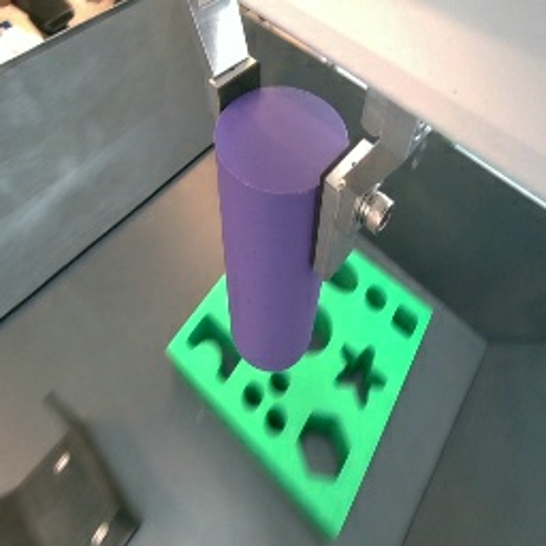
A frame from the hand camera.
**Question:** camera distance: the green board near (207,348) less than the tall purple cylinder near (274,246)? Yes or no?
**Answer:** no

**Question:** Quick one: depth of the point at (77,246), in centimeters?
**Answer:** 48.9 cm

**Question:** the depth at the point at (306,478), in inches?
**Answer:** 12.7 in

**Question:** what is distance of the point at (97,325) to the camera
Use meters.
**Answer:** 0.446 m

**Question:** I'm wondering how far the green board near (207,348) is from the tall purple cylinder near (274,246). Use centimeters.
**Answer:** 27.4 cm

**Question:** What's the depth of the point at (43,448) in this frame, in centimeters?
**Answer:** 37.7 cm

